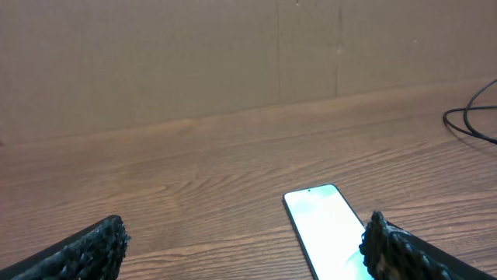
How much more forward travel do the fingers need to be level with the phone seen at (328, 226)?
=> about 14.9 cm
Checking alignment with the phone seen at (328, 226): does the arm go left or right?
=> right
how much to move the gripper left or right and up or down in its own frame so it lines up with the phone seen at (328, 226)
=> right by 9.3 cm; down by 14.8 cm
